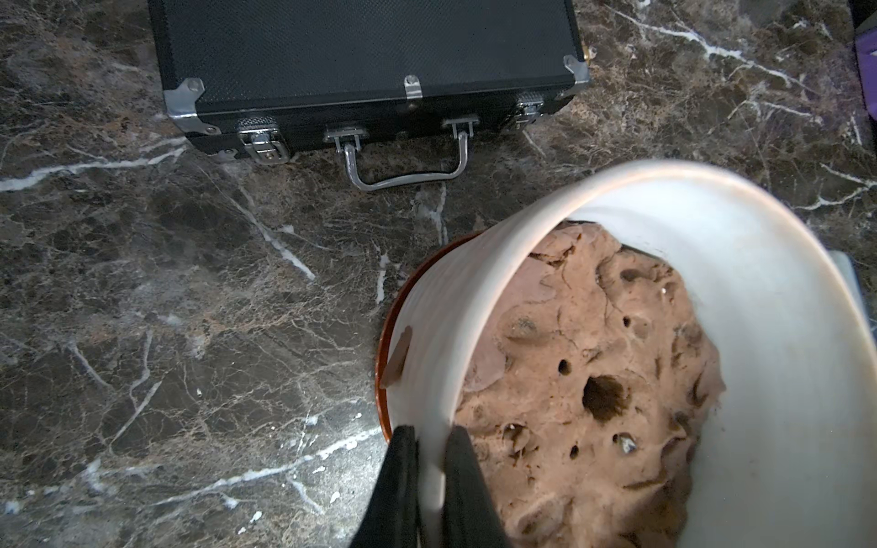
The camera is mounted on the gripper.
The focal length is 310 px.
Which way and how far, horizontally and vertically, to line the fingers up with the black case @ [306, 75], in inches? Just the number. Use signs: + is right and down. (-3.2, -4.0)
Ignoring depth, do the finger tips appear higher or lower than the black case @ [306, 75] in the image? lower
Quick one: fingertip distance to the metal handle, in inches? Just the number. 8.3
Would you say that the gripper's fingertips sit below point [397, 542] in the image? no
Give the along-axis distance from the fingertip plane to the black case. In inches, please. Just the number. 6.6
